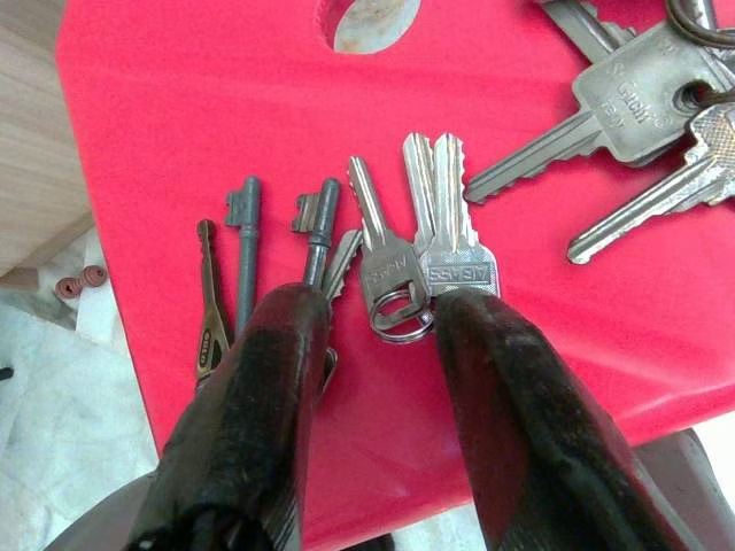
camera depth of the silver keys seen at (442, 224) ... 115 mm
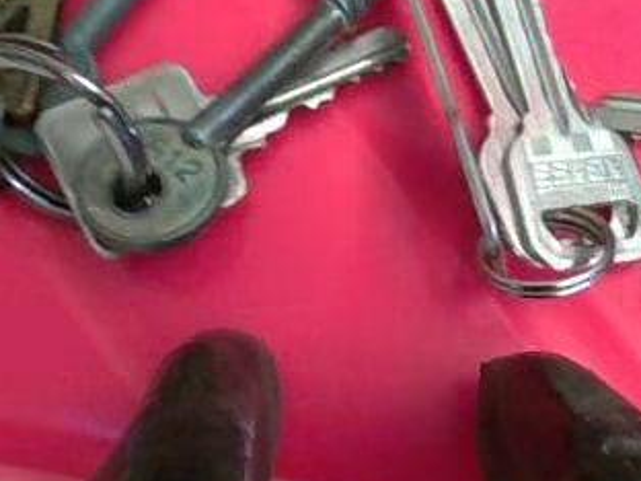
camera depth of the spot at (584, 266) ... 110 mm
